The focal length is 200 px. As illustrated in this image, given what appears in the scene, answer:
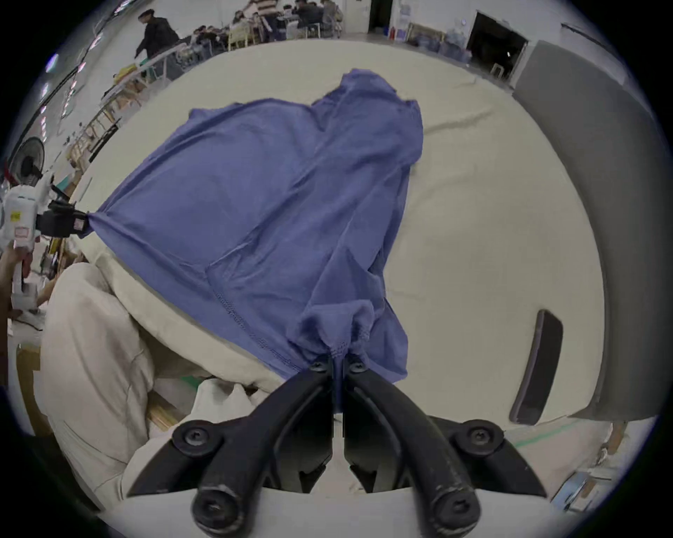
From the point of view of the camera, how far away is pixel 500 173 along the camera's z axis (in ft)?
0.799

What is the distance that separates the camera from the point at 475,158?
0.853ft

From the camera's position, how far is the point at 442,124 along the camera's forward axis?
288mm

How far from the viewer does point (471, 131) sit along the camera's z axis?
27.6 centimetres
